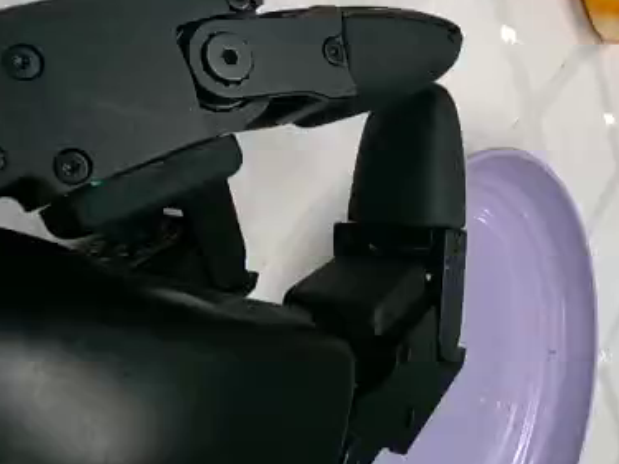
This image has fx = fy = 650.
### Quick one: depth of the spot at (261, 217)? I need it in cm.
22.4 cm.

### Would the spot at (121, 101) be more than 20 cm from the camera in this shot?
No.

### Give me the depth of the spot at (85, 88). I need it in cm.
7.6 cm.

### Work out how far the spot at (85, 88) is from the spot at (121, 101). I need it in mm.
4 mm.

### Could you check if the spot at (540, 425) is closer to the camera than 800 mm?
Yes.

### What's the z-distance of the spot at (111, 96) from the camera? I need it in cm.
7.7 cm.

